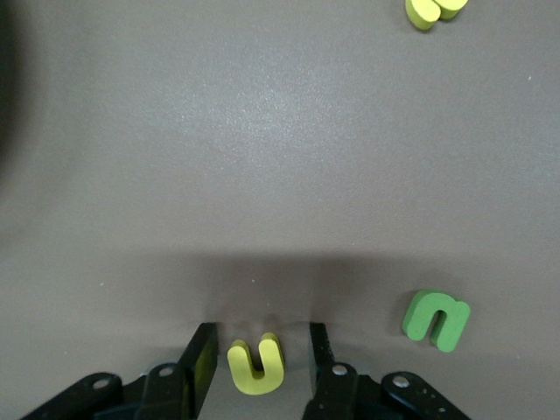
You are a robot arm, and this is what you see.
Judging by eye, the spot at (171, 171) is one hundred fifty-two millimetres from the camera.
Judging by eye, the spot at (98, 210) is one hundred fifty-four millimetres from the camera.
Judging by eye, the spot at (216, 59) is one hundred fifty millimetres from the camera.
